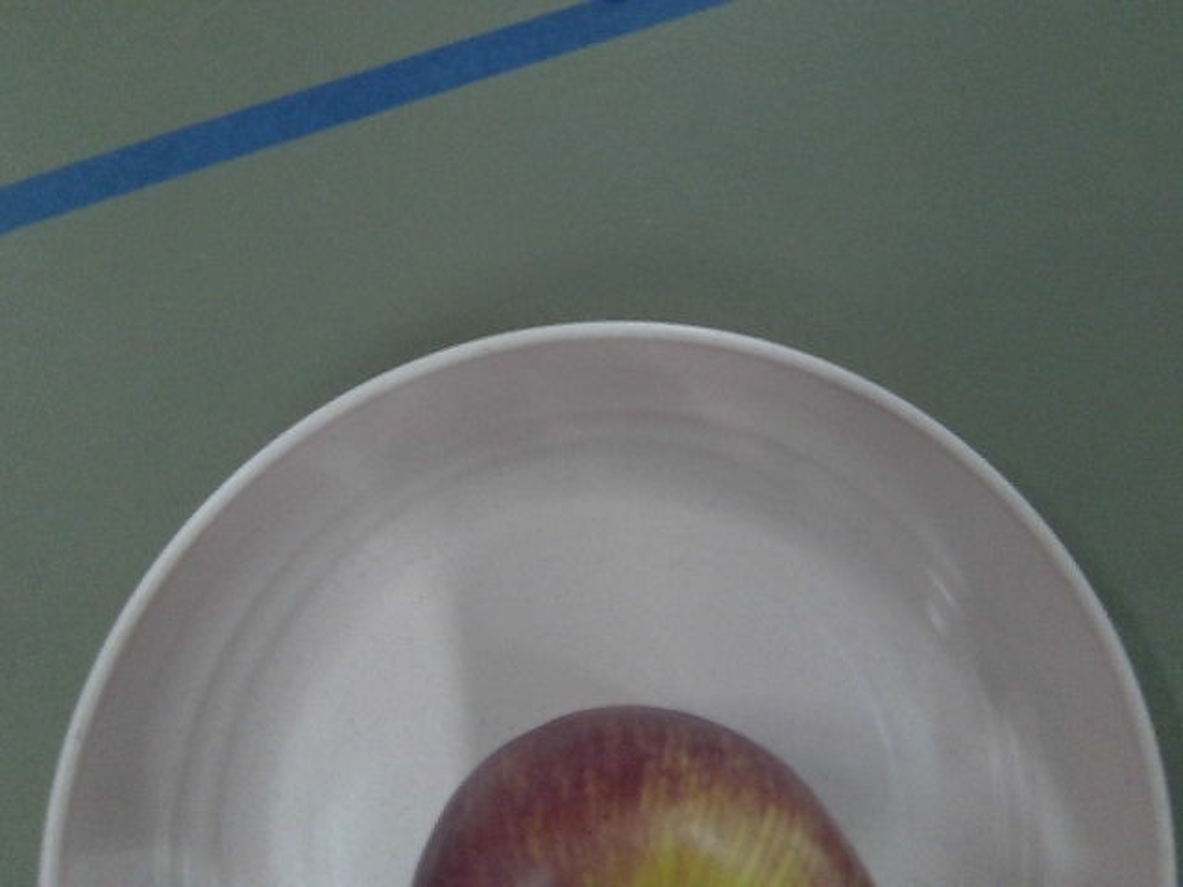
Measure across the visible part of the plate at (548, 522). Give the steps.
Physical size ≈ 17.4 cm
Opposite edges: (128, 605), (1098, 605)
Size in the image = 1098 - 128 = 970 px
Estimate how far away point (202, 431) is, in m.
0.18
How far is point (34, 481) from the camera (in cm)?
17.7
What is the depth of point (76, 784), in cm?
14.7
